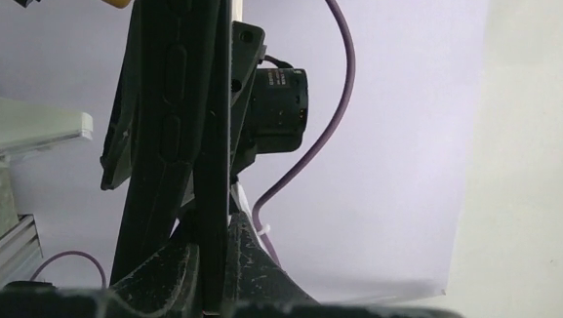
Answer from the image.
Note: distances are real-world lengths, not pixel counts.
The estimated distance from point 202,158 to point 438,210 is 36.0 inches.
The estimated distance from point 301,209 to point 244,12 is 15.6 inches.
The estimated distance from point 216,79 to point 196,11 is 0.6 inches.
